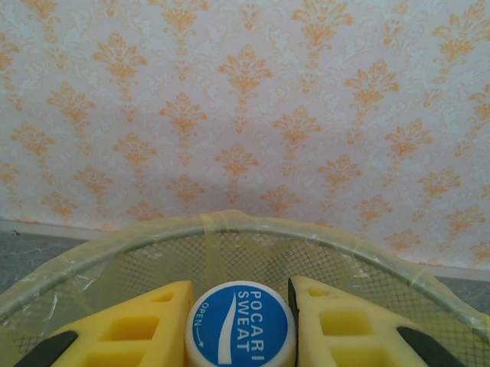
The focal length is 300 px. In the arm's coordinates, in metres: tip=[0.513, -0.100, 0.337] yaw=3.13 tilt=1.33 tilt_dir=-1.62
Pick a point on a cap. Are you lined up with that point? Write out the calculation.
Cap: pixel (240, 327)
Where the gripper would land if lowered straight down: (245, 295)
Gap right in the picture ≈ -0.003 m
Gap up in the picture ≈ -0.016 m
Picture right, in the arm's axes = (cos(yaw), sin(yaw)) = (cos(3.13), sin(3.13)) = (-1.000, 0.012)
Picture up, in the arm's axes = (-sin(yaw), cos(yaw)) = (-0.012, -1.000)
Move = gap right * picture right + gap up * picture up = -0.003 * (-1.000, 0.012) + (-0.016) * (-0.012, -1.000) = (0.003, 0.016) m
New position = tip + move = (0.513, -0.100) + (0.003, 0.016) = (0.516, -0.084) m
Length of the move = sqrt(0.003^2 + 0.016^2) = 0.016 m
Lined up (within 0.02 m)? 0.016 < 0.02, so yes
